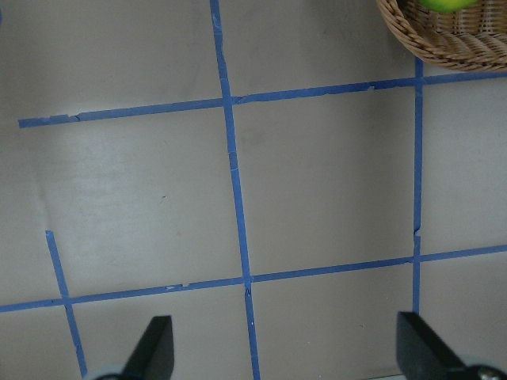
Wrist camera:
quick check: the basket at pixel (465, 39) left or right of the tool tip Right!
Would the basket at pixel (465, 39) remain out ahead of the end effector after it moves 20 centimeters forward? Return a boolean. True
